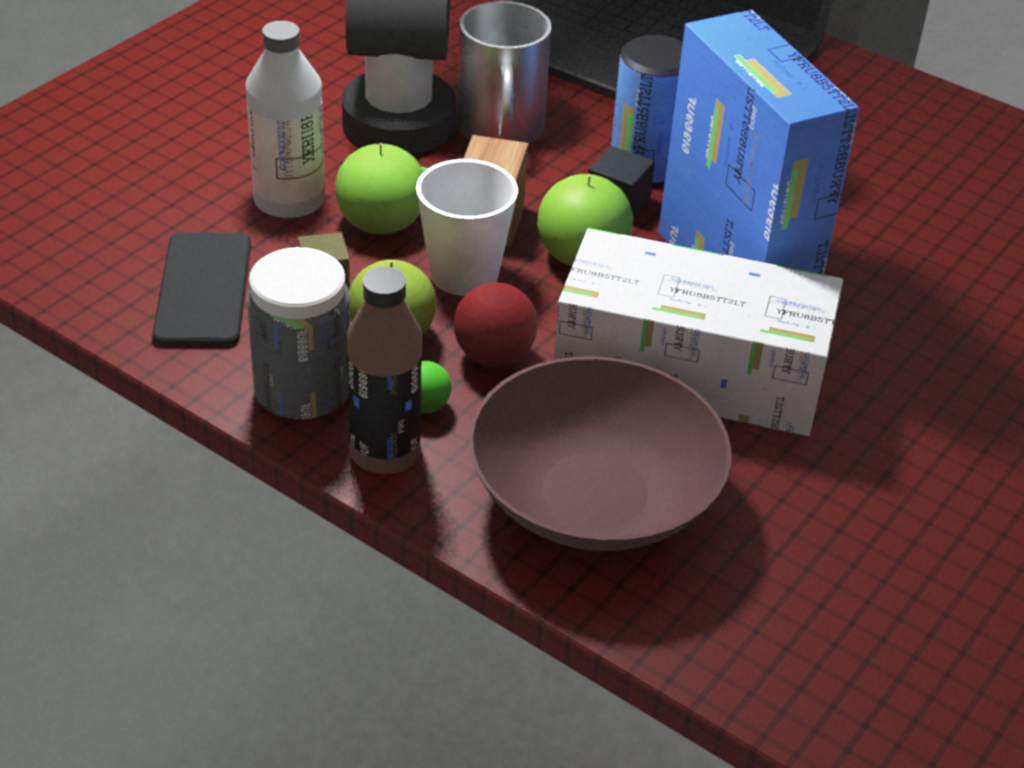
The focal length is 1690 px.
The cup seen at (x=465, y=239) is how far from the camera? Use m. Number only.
1.4
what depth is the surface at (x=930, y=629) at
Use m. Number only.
1.2
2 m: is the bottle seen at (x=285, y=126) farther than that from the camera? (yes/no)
No.
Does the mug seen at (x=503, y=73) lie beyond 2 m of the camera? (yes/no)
No.
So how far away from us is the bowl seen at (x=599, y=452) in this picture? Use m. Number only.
1.3
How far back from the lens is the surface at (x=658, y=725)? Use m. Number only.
2.2
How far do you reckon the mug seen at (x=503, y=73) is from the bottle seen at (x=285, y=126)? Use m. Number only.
0.2
